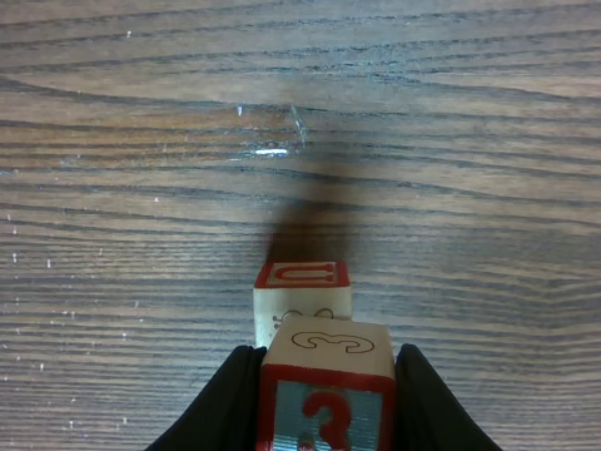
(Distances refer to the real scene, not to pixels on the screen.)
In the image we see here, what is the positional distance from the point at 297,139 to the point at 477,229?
0.073 m

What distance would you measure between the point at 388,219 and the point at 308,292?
0.153ft

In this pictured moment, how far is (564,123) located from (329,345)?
117mm

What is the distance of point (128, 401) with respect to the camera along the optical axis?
6.48 inches

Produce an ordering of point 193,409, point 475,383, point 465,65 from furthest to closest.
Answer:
1. point 475,383
2. point 465,65
3. point 193,409

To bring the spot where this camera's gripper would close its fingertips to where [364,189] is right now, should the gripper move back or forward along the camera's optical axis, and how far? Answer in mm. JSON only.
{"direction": "forward", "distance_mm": 50}

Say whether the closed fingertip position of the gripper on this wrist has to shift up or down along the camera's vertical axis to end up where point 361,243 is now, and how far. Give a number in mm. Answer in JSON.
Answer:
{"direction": "up", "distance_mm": 27}

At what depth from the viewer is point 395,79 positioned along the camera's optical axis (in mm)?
138

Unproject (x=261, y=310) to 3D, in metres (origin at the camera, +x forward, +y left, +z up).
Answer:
(0.119, 0.011, -0.025)

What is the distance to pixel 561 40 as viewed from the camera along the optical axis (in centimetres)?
13.3

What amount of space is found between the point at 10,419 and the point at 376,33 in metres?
0.206

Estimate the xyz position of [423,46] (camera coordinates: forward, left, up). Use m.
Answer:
(0.135, -0.042, 0.060)

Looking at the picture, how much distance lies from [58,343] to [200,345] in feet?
0.184

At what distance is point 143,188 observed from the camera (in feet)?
0.486

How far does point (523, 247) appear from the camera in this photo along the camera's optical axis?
147 millimetres

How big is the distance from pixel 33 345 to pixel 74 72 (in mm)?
105

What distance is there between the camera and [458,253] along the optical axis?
14.8cm

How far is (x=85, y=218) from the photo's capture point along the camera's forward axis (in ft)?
0.495

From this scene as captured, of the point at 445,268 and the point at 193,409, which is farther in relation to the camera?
the point at 445,268

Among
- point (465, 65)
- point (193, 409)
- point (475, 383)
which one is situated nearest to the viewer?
point (193, 409)

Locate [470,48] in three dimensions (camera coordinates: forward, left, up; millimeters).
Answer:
(135, -57, 60)

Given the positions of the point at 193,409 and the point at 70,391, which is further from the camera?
the point at 70,391

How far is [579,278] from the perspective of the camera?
148 millimetres

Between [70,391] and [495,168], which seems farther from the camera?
[70,391]

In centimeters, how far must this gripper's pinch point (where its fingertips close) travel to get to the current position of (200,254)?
7.3

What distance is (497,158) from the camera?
0.141 meters

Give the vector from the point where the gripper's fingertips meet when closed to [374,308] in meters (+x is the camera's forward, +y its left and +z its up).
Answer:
(0.058, -0.026, 0.002)
